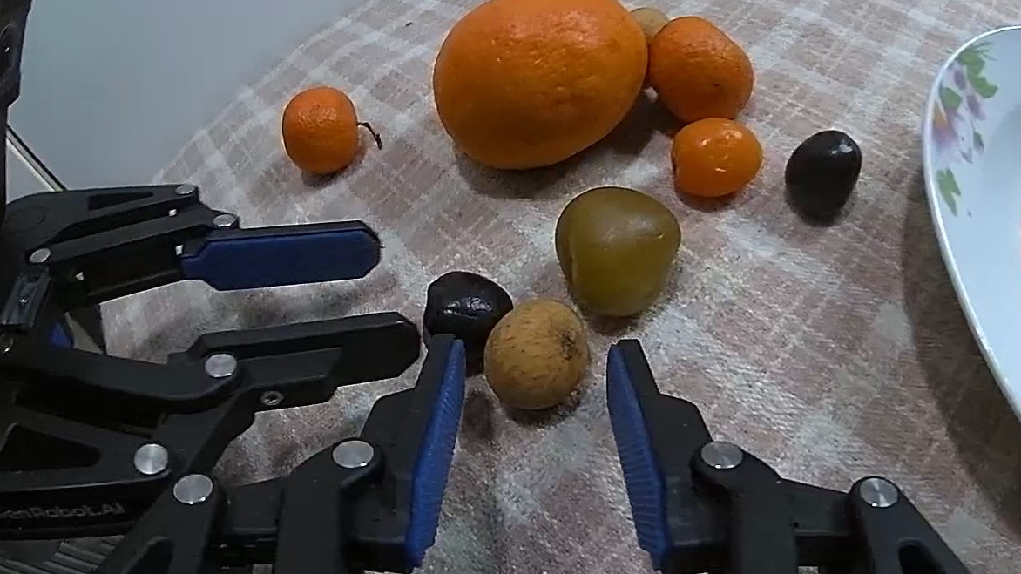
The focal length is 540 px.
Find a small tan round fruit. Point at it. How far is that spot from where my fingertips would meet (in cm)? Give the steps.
Where the fingertips would meet: pixel (534, 366), depth: about 12.9 cm
Small tan round fruit: pixel (537, 349), depth: about 12.2 cm
Forward = object depth - fingertip depth = 12.2 - 12.9 = -0.7 cm
Right of the fingertips: about 0.1 cm
Down from the fingertips: about -0.6 cm
Total distance = sqrt(forward^2 + right^2 + down^2) = sqrt((-0.7)^2 + 0.1^2 + (-0.6)^2) = 0.9 cm
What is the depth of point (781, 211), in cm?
15.4
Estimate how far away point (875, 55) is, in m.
0.182
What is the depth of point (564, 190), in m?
0.180
